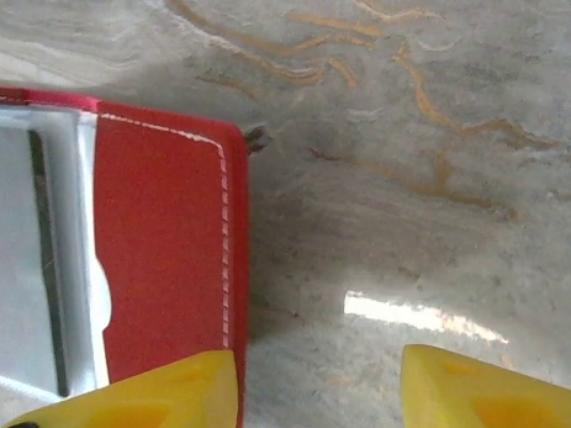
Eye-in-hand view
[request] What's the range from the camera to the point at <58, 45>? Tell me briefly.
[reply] It's 14.0 cm away.
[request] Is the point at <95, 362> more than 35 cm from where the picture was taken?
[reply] No.
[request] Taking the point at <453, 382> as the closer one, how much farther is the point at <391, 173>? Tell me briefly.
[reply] Roughly 3.3 cm farther from the camera.
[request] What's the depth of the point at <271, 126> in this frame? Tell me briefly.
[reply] It's 11.8 cm away.
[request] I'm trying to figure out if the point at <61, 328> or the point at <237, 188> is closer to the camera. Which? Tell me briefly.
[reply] The point at <237, 188>, I think.
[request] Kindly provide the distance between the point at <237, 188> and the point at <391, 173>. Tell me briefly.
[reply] Estimated: 3.5 cm.
